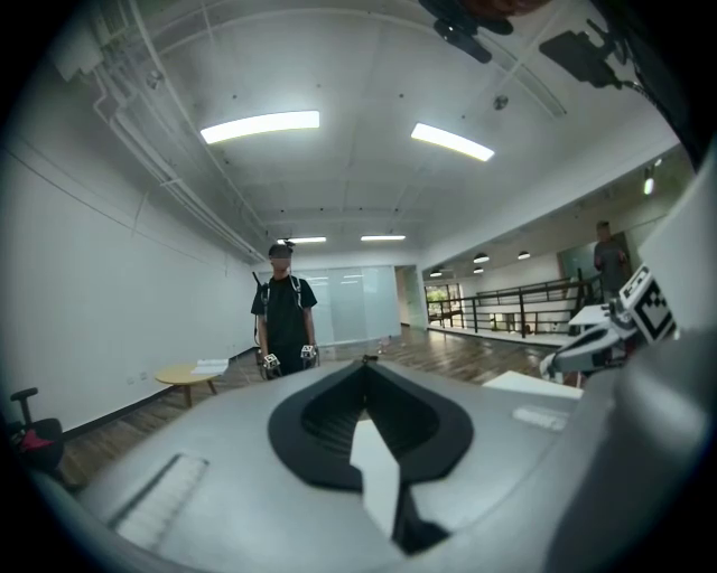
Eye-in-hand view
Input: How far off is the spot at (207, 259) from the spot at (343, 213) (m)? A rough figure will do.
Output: 3.1
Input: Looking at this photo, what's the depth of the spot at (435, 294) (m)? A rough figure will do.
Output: 4.9
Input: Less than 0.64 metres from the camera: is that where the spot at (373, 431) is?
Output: yes
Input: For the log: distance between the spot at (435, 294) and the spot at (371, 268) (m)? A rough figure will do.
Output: 2.1
